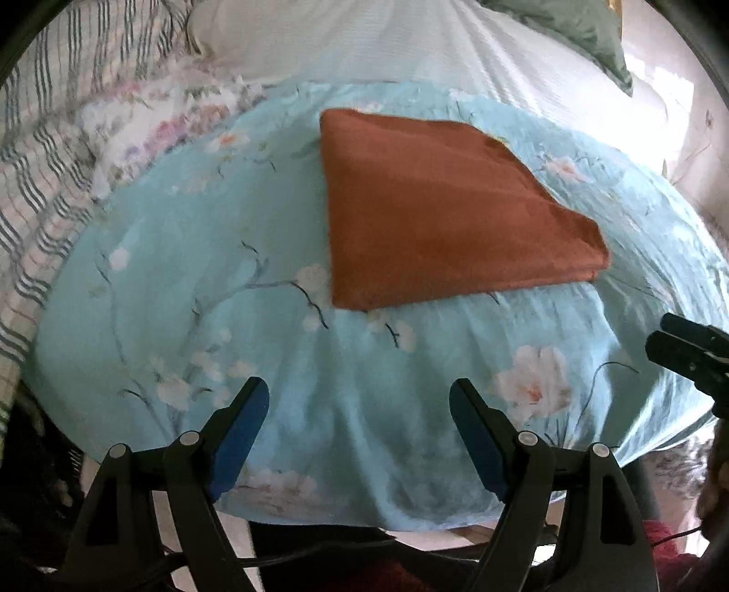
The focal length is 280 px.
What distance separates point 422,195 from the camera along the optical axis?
0.20 meters

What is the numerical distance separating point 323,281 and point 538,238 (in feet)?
0.54

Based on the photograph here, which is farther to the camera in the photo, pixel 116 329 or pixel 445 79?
pixel 445 79

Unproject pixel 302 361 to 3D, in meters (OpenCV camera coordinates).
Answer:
(-0.031, 0.030, 0.151)

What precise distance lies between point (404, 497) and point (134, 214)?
39.5 centimetres

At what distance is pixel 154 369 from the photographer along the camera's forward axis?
0.14 metres

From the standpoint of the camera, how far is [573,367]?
0.15 metres

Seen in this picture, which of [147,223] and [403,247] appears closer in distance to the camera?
[403,247]

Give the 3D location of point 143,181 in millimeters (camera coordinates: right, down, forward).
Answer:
(-329, -190, 306)

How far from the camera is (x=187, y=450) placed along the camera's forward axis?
61 millimetres

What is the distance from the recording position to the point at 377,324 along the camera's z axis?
163 millimetres

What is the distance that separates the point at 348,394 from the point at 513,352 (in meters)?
0.10

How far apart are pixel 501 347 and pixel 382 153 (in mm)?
198

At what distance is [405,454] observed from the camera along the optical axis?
0.13 metres

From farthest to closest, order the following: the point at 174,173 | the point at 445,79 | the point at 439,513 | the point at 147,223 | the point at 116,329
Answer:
1. the point at 445,79
2. the point at 174,173
3. the point at 147,223
4. the point at 116,329
5. the point at 439,513

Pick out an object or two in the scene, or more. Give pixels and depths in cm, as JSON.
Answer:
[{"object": "folded rust cloth", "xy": [451, 214], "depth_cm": 18.7}]

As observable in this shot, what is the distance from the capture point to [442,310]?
0.555 ft

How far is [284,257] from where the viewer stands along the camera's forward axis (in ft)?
0.66
